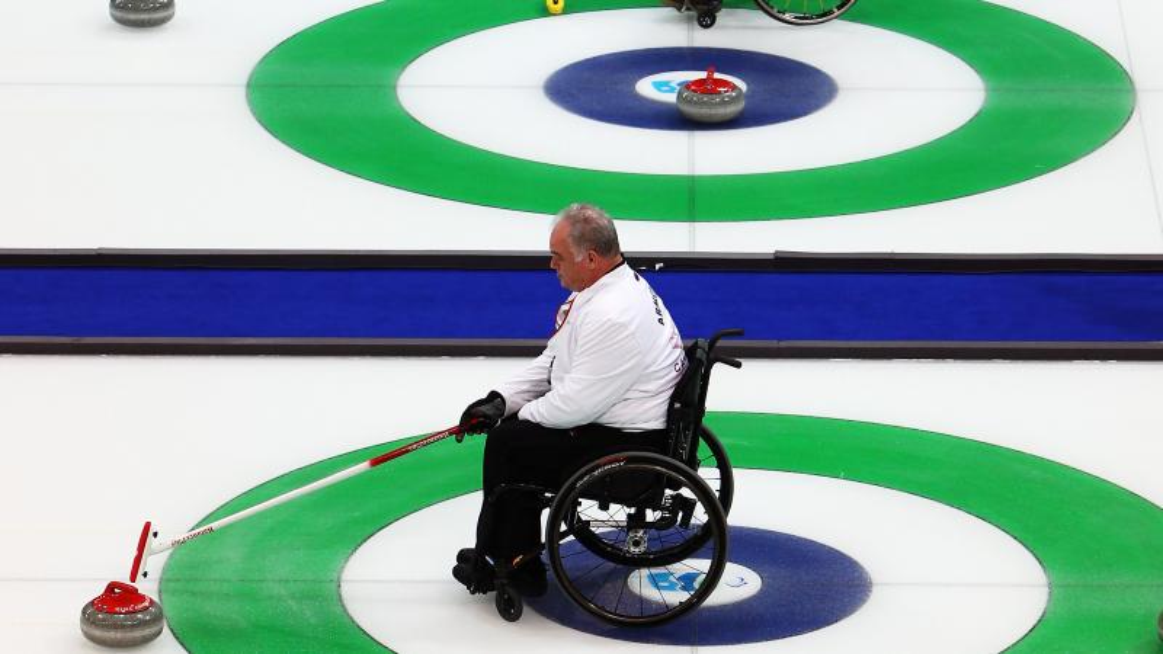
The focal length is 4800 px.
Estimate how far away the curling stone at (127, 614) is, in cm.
1607.8
